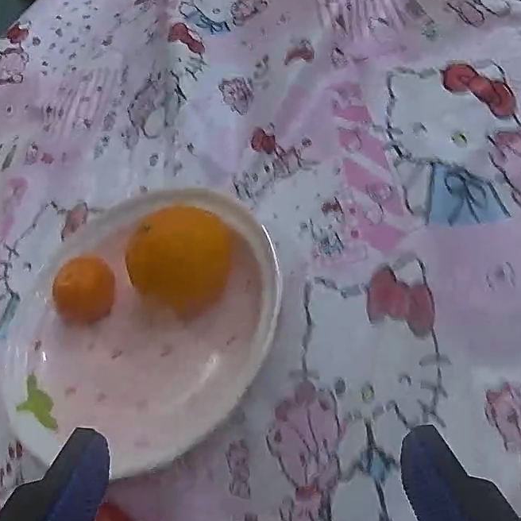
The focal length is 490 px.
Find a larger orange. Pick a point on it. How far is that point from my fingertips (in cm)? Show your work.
Where the fingertips would meet: pixel (258, 444), depth ≈ 12.9 cm
Larger orange: pixel (179, 250), depth ≈ 26.6 cm
Forward = object depth − fingertip depth = 26.6 − 12.9 = 13.7 cm
Right of the fingertips ≈ -4.3 cm
Down from the fingertips ≈ -6.9 cm
Straight-line distance = √(forward² + right² + down²) = √(13.7² + (-4.3)² + (-6.9)²) = 15.9 cm
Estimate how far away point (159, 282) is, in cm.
27.2
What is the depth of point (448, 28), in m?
0.304
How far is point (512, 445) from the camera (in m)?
0.186
